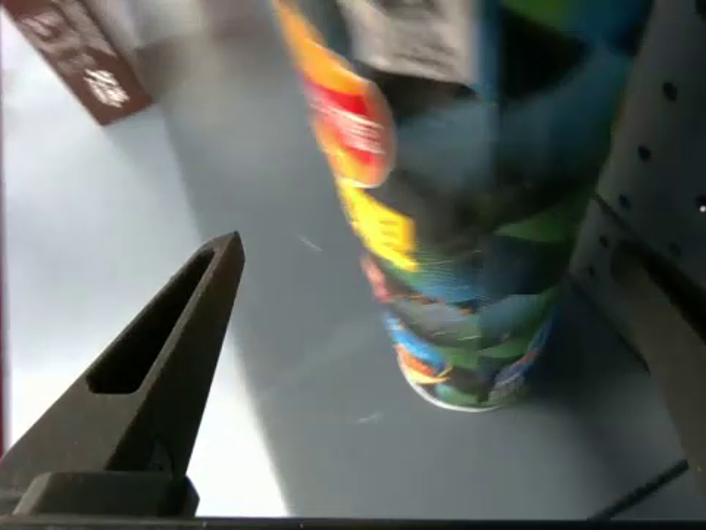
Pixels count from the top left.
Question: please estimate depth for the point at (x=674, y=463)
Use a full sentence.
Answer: The estimated depth of the point at (x=674, y=463) from the camera is 7.9 inches.

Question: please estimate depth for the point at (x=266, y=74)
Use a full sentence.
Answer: The estimated depth of the point at (x=266, y=74) from the camera is 16.5 inches.

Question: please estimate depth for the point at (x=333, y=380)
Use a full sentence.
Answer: The estimated depth of the point at (x=333, y=380) from the camera is 10.0 inches.

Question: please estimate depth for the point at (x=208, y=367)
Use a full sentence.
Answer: The estimated depth of the point at (x=208, y=367) from the camera is 4.1 inches.

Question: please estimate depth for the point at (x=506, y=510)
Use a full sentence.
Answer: The estimated depth of the point at (x=506, y=510) from the camera is 8.1 inches.

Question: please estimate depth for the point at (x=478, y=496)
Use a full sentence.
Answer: The estimated depth of the point at (x=478, y=496) from the camera is 8.4 inches.

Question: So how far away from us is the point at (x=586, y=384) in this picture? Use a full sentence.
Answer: The point at (x=586, y=384) lies at roughly 8.9 inches from the camera.

